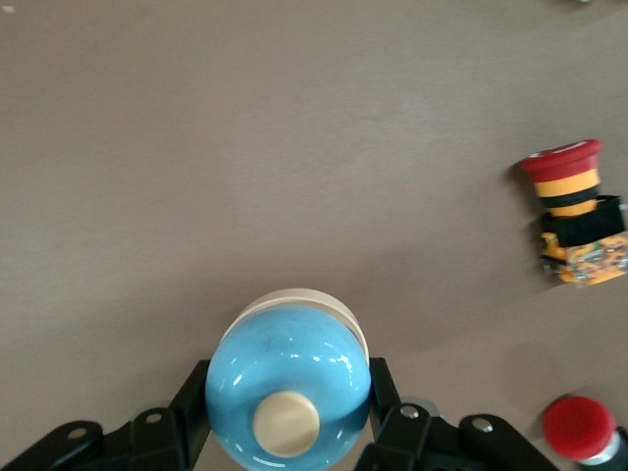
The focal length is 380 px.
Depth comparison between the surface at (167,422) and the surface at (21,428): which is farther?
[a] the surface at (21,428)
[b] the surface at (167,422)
a
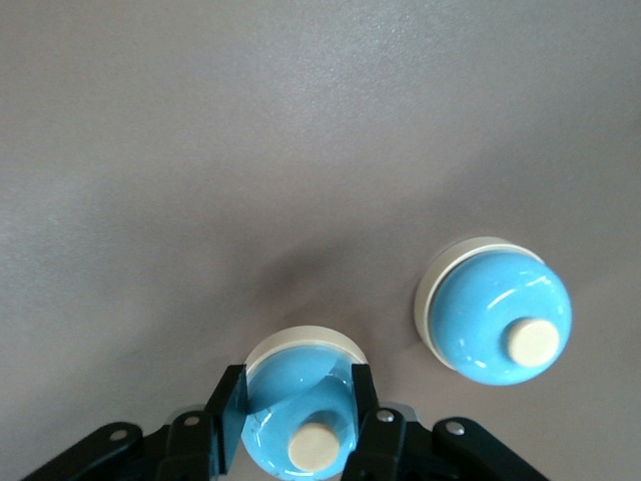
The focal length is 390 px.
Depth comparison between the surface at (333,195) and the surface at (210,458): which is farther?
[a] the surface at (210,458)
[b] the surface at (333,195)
b
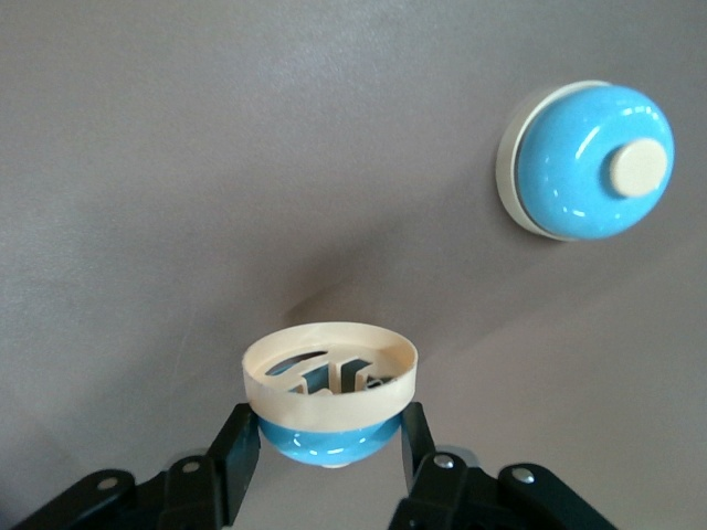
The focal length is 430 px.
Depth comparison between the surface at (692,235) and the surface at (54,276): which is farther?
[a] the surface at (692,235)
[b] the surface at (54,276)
a
